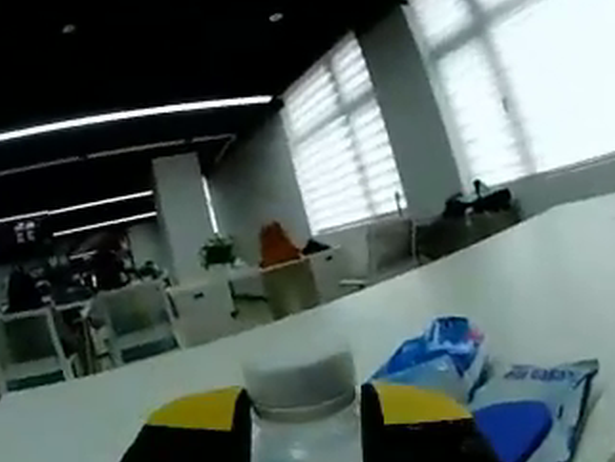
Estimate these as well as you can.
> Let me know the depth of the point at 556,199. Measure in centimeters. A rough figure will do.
About 221cm from the camera.
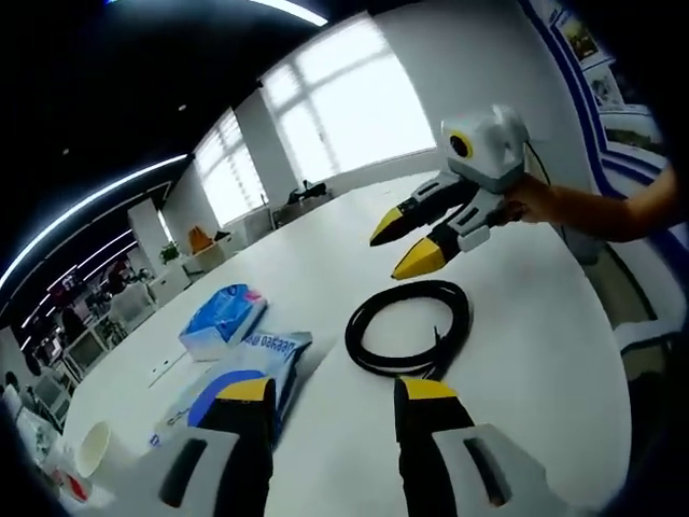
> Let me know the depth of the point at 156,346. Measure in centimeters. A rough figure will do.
About 41cm from the camera.
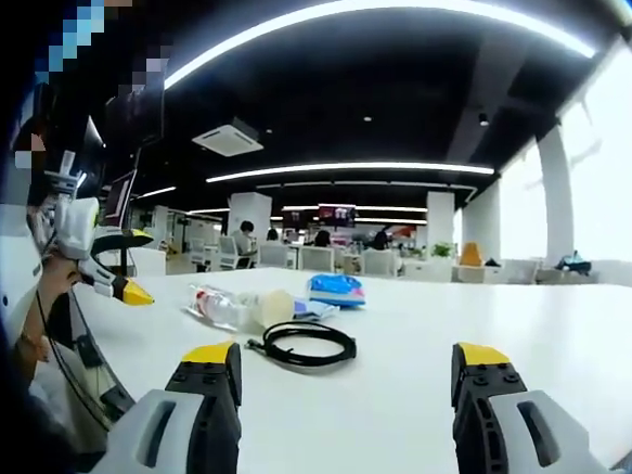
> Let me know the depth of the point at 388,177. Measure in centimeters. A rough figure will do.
About 462cm from the camera.
